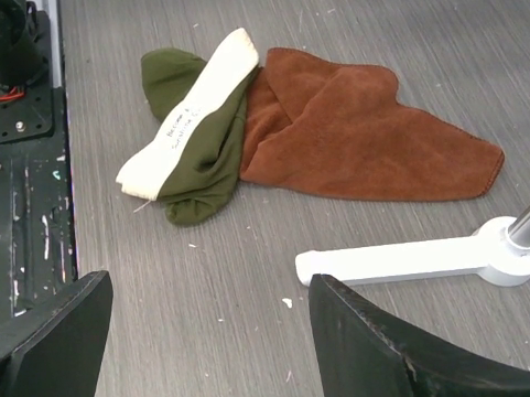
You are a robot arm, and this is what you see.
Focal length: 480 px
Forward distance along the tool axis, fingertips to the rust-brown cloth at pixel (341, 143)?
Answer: 26 centimeters
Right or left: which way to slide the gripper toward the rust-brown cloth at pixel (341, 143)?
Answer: right
